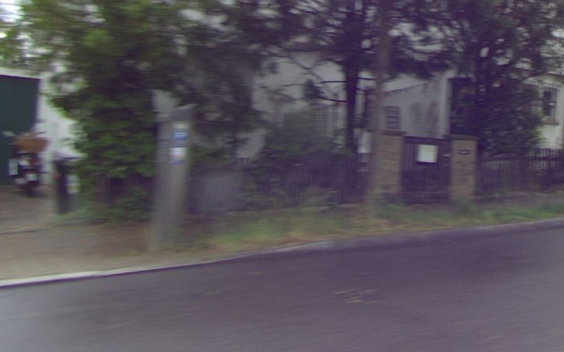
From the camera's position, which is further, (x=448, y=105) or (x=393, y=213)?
(x=448, y=105)

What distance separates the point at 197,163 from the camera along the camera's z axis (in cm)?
1134

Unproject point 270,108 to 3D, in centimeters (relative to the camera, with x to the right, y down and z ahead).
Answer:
(-20, -129, 1358)

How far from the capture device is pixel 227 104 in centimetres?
1117

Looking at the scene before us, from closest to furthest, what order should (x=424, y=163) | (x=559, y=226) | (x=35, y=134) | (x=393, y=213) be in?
(x=559, y=226) < (x=393, y=213) < (x=35, y=134) < (x=424, y=163)

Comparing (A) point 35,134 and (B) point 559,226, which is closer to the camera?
(B) point 559,226

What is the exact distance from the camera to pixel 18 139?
44.0ft

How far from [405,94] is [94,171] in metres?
7.32

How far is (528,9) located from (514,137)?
3.14 m

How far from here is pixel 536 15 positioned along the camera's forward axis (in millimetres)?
11938

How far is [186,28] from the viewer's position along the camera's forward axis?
1007 centimetres

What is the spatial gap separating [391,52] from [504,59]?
381 cm

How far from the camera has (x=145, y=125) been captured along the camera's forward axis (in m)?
11.2

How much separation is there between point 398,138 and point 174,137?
18.0 feet

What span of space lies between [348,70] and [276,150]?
1946 millimetres

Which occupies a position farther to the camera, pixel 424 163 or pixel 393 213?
pixel 424 163

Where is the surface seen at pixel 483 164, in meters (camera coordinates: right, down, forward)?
(4.17, -0.20, 13.56)

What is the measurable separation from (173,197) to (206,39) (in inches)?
129

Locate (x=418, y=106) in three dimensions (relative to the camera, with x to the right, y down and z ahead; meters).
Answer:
(3.20, -1.56, 15.57)

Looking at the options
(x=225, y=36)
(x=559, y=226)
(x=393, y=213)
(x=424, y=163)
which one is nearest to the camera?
(x=559, y=226)

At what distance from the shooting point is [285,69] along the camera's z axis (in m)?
13.9

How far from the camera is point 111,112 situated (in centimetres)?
1083

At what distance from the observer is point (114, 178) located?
1107cm
